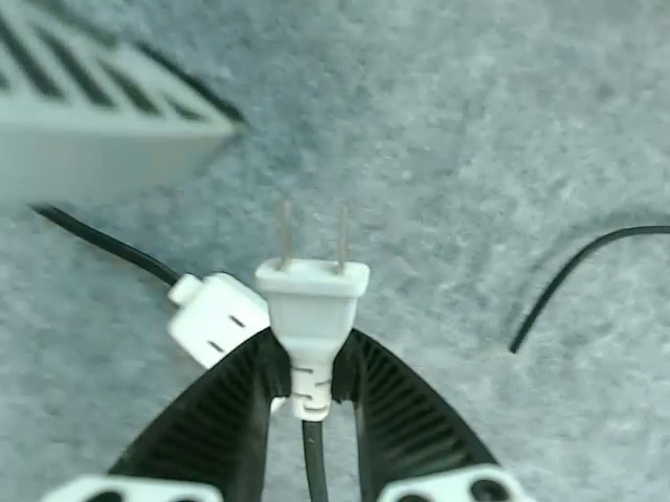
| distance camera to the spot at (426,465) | 8.1 cm |
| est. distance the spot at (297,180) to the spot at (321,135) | 2.0 cm |
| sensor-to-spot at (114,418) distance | 18.5 cm |
